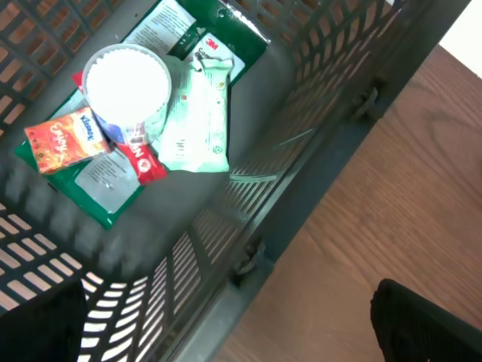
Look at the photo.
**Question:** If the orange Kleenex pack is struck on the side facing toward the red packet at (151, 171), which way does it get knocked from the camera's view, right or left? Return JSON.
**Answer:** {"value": "left"}

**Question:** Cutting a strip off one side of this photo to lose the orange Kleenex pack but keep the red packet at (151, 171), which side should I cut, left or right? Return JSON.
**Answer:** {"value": "left"}

